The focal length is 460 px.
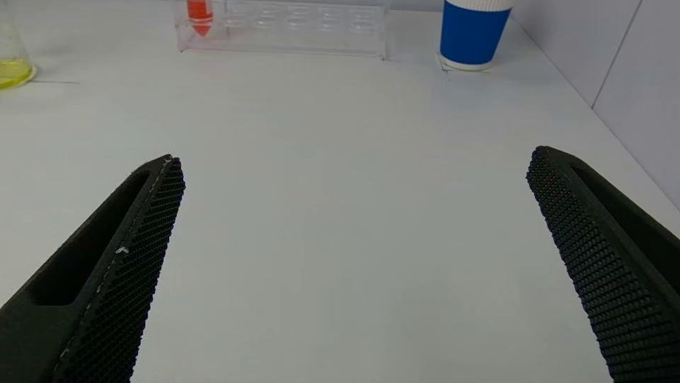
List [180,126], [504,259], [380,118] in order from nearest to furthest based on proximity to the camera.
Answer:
1. [504,259]
2. [180,126]
3. [380,118]

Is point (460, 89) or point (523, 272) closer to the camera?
point (523, 272)

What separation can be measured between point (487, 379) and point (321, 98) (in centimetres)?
29.2

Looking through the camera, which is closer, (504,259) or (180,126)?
(504,259)

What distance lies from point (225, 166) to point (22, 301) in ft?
0.922

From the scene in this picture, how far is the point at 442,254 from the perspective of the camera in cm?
29.3

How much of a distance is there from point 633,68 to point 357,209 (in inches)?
10.93

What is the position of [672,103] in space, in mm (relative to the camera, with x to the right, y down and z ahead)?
(252, -67, 356)

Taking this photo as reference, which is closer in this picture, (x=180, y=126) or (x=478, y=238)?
(x=478, y=238)

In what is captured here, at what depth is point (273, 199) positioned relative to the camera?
0.323 metres

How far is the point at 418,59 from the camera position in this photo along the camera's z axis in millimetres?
524

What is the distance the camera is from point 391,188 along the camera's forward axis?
341mm

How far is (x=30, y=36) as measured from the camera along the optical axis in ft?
1.718

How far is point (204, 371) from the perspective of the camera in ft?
0.730

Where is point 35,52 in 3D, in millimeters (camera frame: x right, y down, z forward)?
(-338, -154, 489)

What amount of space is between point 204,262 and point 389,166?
16.1cm

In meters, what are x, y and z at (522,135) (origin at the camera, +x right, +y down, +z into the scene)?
(0.160, -0.049, 0.409)

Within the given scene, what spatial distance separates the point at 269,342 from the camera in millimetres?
237

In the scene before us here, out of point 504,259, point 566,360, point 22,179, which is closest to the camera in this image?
point 566,360

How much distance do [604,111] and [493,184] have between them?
0.560 ft

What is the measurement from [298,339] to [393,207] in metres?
0.123

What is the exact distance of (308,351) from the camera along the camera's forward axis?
0.770 ft

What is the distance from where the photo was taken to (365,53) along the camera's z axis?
0.527m
